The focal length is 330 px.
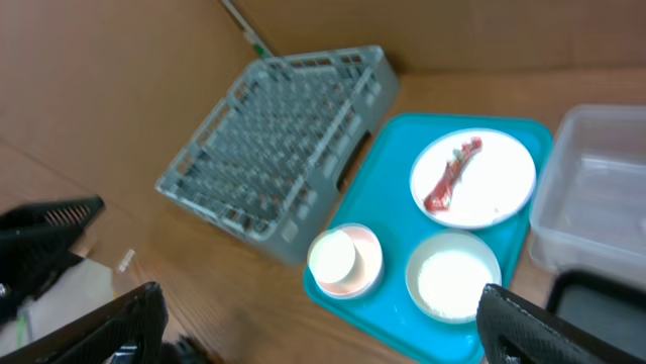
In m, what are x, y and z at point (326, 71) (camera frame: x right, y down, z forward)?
(0.017, -0.286, 0.858)

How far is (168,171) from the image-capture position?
35.24 inches

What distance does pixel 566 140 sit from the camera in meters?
0.401

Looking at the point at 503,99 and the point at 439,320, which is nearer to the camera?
the point at 439,320

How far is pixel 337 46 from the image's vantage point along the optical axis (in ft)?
2.717

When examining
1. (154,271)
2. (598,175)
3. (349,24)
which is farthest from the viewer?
(154,271)

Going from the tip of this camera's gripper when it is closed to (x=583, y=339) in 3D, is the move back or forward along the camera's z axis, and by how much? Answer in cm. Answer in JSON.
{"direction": "back", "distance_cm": 3.3}

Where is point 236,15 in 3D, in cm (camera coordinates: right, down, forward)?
(-25.8, -50.9, 100.6)

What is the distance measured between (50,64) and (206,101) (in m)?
0.385

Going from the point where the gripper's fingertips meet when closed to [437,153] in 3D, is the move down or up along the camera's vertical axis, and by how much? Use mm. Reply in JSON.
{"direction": "up", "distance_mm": 84}

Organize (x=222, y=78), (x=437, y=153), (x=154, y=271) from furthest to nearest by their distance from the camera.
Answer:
(x=222, y=78), (x=154, y=271), (x=437, y=153)

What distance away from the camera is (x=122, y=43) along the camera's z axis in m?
0.836

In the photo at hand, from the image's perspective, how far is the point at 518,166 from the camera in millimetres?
497

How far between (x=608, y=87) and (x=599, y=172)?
17.1cm

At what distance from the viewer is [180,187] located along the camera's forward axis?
914 mm

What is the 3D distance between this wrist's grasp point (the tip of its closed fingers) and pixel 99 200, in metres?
0.368

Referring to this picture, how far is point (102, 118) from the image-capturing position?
32.67 inches

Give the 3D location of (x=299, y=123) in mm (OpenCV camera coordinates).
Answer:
(-54, -146, 848)

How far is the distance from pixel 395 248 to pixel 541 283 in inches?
8.04

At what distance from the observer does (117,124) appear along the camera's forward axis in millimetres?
857

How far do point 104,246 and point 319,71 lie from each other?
0.748 meters

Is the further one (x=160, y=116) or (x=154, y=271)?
(x=160, y=116)

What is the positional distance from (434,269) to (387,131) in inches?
12.44

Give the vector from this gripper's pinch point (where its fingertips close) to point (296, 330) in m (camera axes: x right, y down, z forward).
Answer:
(-0.040, 0.217, 0.455)

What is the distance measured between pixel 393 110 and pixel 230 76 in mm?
596

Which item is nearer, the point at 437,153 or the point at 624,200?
the point at 624,200

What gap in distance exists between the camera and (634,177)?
0.426m
